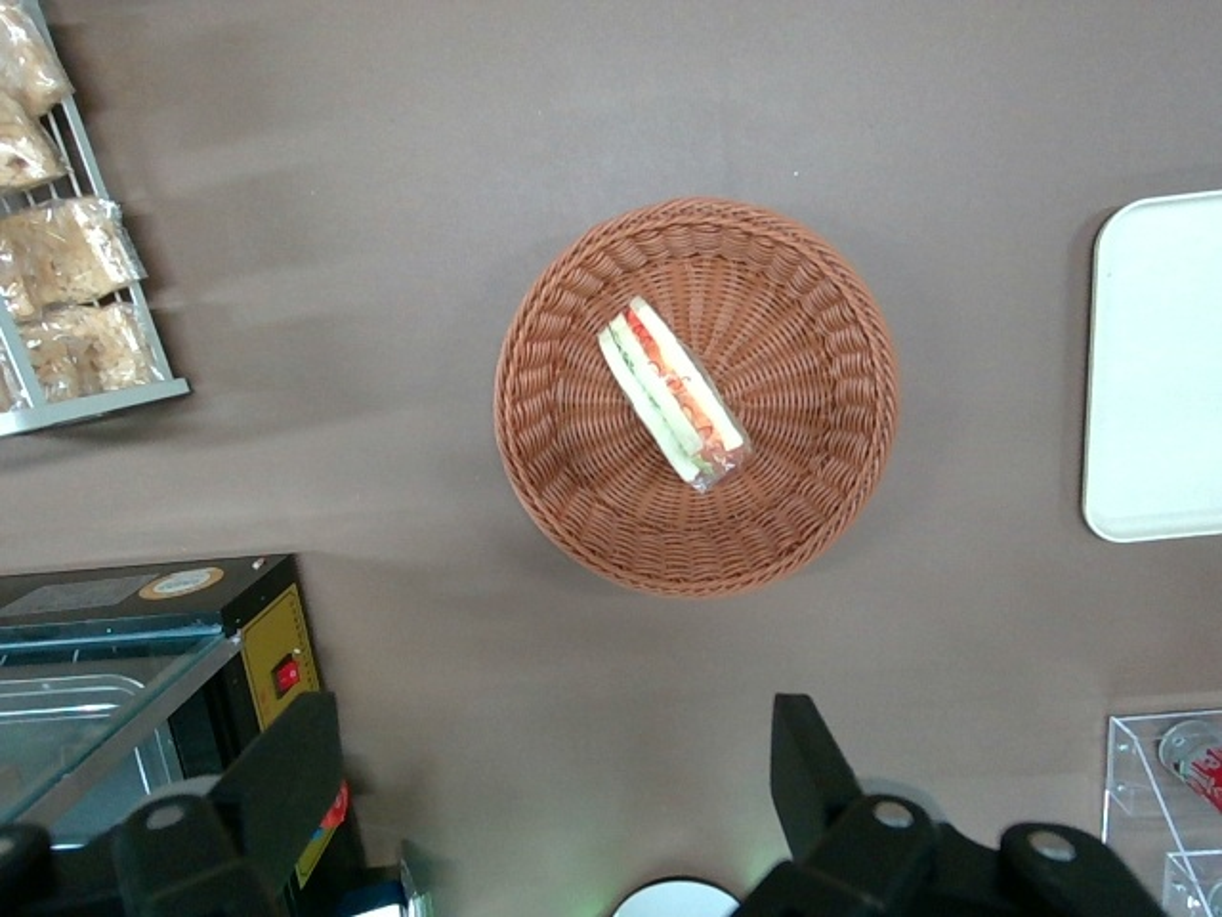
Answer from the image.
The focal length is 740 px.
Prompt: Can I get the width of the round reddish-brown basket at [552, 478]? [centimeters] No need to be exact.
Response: Best guess: 29 cm.

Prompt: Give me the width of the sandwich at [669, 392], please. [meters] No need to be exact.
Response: 0.05 m, roughly.

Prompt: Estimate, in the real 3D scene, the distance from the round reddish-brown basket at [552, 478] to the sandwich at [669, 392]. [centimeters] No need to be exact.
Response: Somewhere around 13 cm.

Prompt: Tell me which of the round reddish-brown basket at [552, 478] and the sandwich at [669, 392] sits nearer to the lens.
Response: the sandwich

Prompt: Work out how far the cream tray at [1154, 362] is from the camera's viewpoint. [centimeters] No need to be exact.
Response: 57 cm from the camera.

